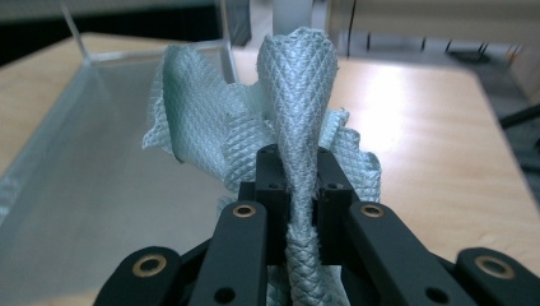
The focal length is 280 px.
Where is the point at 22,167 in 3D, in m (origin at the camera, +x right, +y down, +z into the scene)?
(-0.276, 0.017, 0.307)

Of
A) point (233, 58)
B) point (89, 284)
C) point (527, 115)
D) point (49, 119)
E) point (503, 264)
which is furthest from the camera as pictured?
point (527, 115)

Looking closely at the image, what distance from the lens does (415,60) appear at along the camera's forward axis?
1950 mm

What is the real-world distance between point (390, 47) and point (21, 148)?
2.316 meters

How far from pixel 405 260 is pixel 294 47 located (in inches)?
2.73

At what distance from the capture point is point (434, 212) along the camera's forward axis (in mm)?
244

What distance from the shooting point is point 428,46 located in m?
2.128

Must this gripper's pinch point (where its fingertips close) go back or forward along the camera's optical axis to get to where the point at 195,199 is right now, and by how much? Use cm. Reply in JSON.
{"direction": "forward", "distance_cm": 15.2}

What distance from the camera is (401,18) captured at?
1371 mm

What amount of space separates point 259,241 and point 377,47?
2379mm

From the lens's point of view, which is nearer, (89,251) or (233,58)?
(89,251)

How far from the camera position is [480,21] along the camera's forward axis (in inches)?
50.44

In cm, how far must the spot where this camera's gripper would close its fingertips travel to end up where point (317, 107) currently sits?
3.0

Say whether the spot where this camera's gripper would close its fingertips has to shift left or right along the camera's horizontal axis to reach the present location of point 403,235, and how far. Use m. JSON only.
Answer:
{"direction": "right", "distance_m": 0.022}

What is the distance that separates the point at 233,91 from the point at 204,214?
0.485 feet

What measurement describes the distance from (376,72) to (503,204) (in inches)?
10.62

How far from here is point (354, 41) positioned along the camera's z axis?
2235mm

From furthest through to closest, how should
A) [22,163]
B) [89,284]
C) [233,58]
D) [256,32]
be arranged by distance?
1. [256,32]
2. [233,58]
3. [22,163]
4. [89,284]

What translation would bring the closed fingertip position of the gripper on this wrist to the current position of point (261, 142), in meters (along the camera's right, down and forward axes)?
(-0.012, -0.011, 0.003)

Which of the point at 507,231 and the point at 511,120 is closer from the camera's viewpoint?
the point at 507,231

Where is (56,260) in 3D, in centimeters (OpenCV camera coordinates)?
(-17.3, 8.8, 22.3)

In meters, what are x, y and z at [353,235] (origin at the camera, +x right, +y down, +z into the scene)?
(0.021, 0.021, 0.070)

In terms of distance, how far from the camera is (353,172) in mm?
130

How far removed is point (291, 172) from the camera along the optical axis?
0.287 feet

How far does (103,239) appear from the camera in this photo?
9.29 inches

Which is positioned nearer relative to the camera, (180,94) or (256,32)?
(180,94)
